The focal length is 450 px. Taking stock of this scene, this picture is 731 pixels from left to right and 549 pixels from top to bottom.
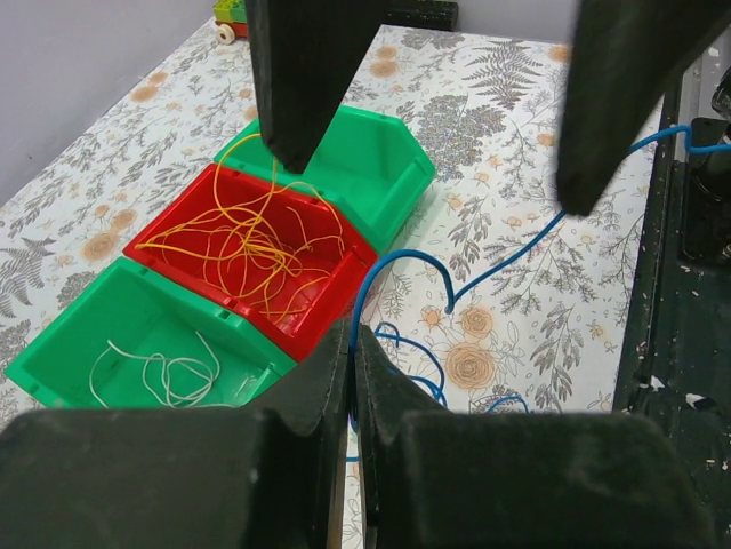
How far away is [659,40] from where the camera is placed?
6.6 cm

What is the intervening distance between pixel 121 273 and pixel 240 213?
0.115m

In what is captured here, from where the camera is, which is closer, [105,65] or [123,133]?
[123,133]

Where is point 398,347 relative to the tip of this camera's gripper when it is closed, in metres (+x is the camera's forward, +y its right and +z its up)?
(0.234, 0.037, -0.040)

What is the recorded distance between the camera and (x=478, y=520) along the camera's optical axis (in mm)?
29

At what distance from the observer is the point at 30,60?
0.562m

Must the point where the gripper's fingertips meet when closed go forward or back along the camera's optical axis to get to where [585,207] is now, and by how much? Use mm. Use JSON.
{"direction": "back", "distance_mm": 77}

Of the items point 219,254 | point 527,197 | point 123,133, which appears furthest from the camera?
point 123,133

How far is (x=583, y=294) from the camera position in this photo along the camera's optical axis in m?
0.389

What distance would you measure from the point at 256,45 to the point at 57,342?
33.5 cm

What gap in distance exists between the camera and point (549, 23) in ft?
2.095

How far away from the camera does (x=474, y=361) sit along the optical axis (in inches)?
14.47

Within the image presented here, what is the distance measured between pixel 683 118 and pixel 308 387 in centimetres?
58.8

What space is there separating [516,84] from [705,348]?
0.376m

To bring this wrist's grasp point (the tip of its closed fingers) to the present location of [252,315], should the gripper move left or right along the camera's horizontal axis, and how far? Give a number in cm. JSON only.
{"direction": "left", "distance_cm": 7.5}

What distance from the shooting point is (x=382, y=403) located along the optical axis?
81 millimetres

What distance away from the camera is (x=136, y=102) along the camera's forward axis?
2.136ft

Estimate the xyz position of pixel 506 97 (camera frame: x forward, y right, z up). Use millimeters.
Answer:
(551, 186, 224)

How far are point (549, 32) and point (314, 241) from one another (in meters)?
0.509

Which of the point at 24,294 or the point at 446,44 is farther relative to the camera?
the point at 446,44

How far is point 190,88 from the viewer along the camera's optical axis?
0.653 metres

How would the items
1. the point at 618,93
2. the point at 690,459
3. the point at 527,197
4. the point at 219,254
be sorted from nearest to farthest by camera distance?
the point at 618,93 → the point at 690,459 → the point at 219,254 → the point at 527,197

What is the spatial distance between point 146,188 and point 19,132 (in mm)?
201

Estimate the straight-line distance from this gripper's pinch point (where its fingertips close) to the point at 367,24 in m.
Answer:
0.091

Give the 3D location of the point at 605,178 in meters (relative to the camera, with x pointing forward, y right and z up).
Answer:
(0.068, 0.038, 0.015)

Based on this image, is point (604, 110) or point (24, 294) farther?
point (24, 294)

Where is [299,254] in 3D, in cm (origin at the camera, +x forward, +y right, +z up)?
(44.6, -5.6, 2.4)
